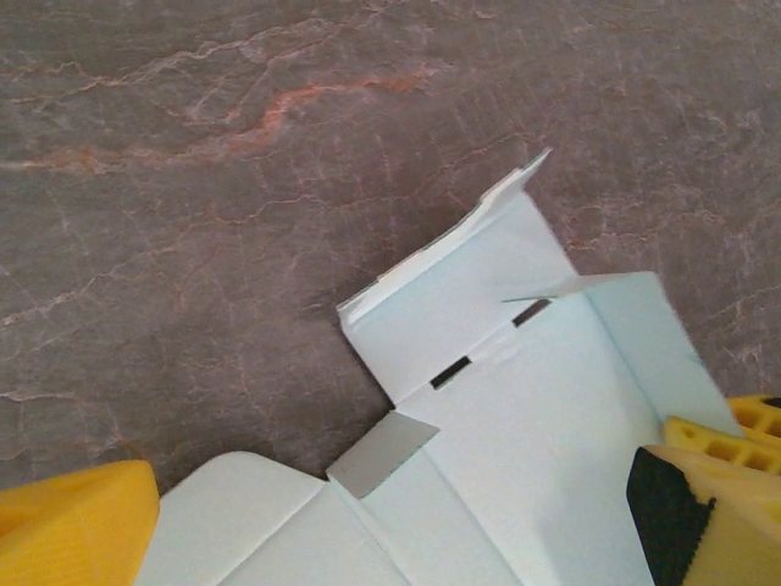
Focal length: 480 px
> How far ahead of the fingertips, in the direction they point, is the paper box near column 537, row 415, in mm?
113 mm
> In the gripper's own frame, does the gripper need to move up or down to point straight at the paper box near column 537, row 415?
down
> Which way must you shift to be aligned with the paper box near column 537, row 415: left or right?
right
